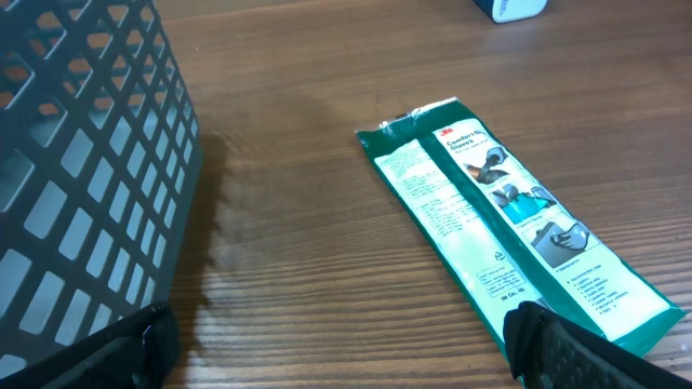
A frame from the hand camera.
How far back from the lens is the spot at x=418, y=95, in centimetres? About 44.4 centimetres.
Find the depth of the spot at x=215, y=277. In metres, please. About 0.318 metres.
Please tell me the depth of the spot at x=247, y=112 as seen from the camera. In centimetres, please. About 44.9 centimetres.
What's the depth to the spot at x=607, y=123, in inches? About 15.4 inches.
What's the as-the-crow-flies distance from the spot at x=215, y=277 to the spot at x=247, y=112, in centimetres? About 22.3 centimetres.
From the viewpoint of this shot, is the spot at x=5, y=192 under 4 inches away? No.
